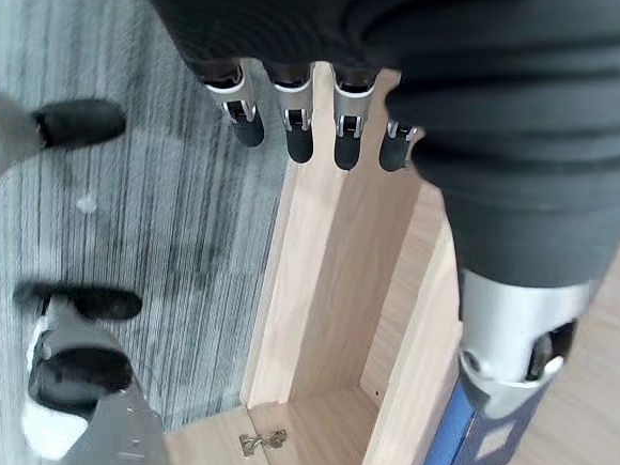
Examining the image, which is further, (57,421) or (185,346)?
(185,346)

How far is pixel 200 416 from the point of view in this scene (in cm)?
79.2

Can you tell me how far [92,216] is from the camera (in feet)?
1.89

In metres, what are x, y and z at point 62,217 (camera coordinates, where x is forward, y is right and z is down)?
(0.558, -0.399, -0.023)

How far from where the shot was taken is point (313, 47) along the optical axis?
0.07m

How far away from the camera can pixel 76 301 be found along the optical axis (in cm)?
58.7

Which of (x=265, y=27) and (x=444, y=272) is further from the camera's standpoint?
(x=444, y=272)

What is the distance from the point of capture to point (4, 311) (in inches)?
22.10

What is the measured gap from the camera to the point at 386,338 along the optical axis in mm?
818

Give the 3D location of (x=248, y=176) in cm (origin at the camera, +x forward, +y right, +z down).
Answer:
(66.1, -12.1, -10.8)

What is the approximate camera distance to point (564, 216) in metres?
0.05

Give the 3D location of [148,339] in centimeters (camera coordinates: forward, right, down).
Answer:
(68.0, -32.7, 21.6)

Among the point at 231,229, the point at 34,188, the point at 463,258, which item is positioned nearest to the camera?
the point at 463,258

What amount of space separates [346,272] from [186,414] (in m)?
0.50

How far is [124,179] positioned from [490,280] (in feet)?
2.06

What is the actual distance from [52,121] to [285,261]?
42.3 cm

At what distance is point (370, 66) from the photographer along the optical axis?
0.07 m

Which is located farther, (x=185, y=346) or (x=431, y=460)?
(x=185, y=346)

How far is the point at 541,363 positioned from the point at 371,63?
0.07 meters

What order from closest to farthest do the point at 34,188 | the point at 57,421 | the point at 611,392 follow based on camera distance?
1. the point at 57,421
2. the point at 611,392
3. the point at 34,188

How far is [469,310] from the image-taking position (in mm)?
68

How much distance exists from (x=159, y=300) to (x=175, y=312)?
0.140 ft

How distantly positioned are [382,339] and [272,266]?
1.145 feet
